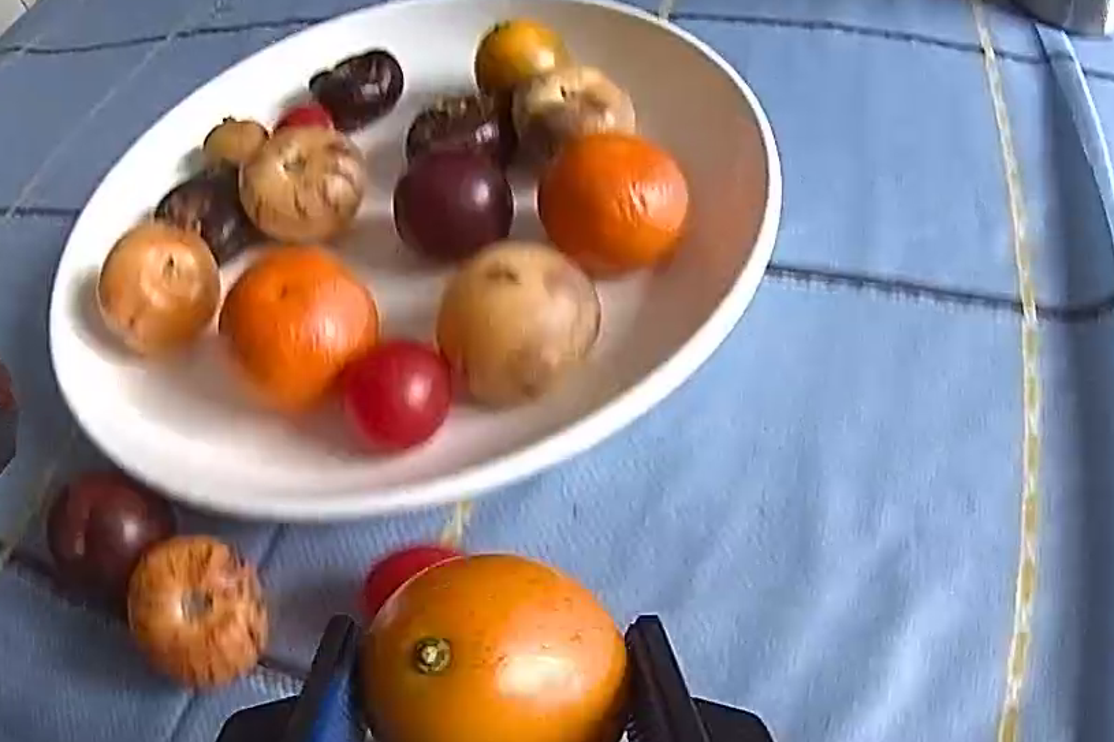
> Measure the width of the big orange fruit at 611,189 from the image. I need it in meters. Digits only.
0.045
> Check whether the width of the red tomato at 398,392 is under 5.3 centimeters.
yes
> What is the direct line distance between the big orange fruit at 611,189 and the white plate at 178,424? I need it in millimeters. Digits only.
154
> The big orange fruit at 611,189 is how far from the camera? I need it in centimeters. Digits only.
23.7
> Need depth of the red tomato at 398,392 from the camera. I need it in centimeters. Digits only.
22.3
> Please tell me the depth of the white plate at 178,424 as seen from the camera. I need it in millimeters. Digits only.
259
